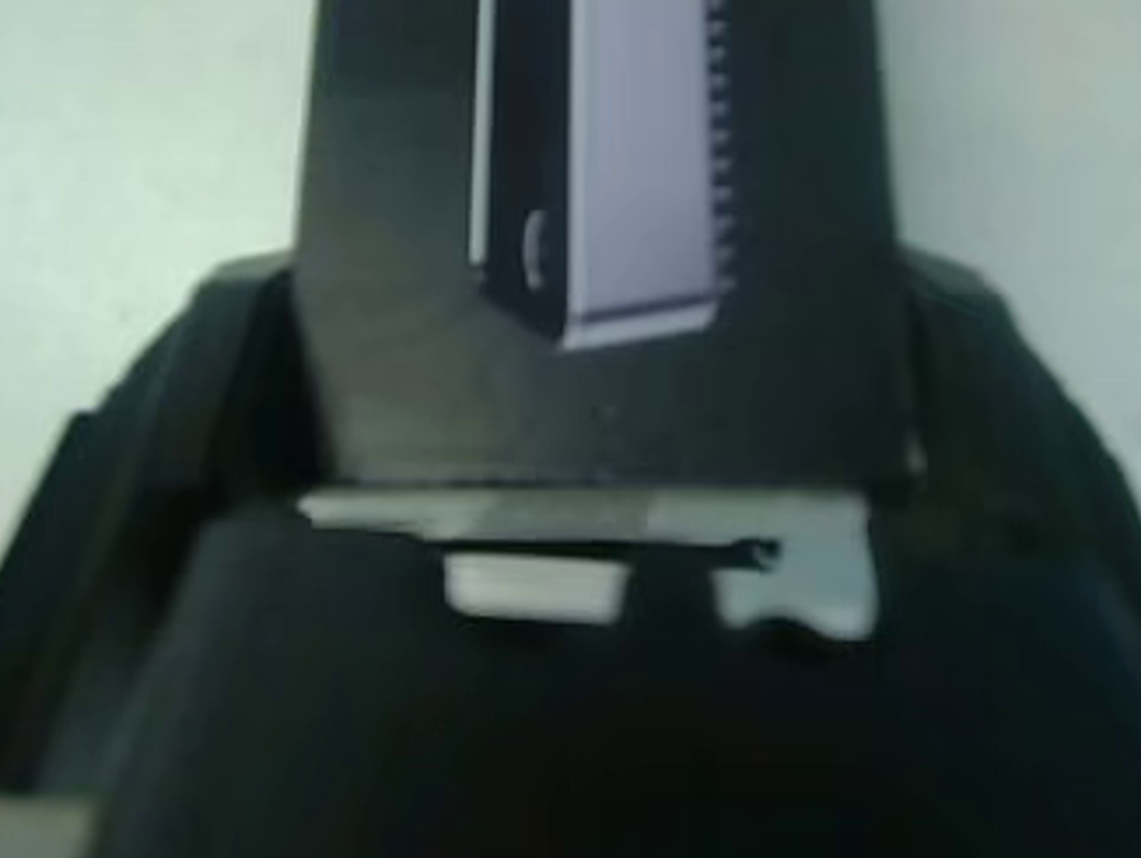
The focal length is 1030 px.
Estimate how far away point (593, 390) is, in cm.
9.1
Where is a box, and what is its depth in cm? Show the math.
Pixel: (596, 225)
Edge pixels: (321, 21), (870, 2)
Size in pixels = sqrt((870 - 321)**2 + (21 - 2)**2) = 549 px
Actual size ~ 5.4 cm
Distance from the camera = focal length * actual size / size in pixels = 1030 * 5.4 / 549 = 10.1 cm
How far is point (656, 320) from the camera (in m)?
0.093
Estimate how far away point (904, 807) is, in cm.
4.7
